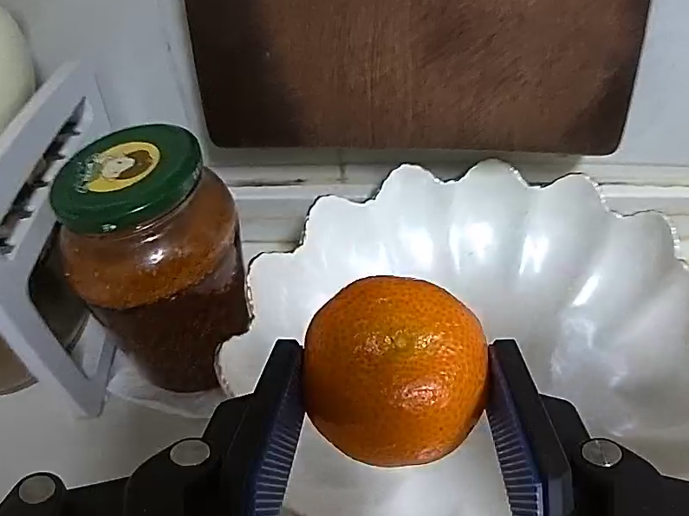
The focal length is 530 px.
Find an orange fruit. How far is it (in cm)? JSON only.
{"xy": [393, 349], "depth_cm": 10.4}
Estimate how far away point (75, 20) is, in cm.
30.0
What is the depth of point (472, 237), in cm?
36.2
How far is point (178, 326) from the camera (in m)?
0.255
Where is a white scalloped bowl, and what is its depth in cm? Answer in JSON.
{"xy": [614, 325], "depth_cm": 32.0}
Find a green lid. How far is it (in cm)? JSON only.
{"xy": [138, 173], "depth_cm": 23.4}
